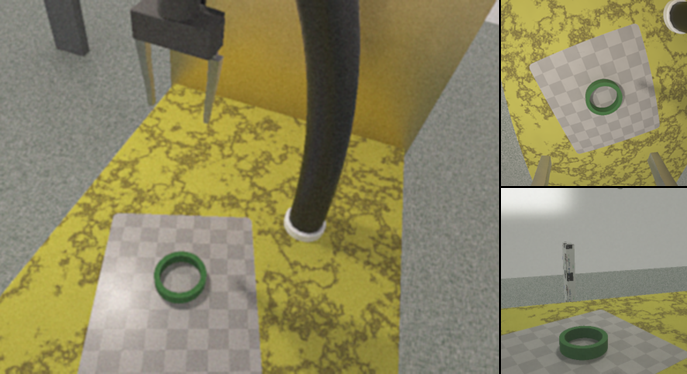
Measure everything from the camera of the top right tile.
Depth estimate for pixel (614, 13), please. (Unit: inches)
14.2 inches.

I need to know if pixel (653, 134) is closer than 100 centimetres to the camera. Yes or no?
Yes.

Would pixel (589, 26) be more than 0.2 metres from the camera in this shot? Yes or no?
Yes.

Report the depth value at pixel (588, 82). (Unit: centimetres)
43.2 centimetres.

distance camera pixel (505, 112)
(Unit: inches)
58.6 inches.

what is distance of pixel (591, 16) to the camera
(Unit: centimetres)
35.9 centimetres.

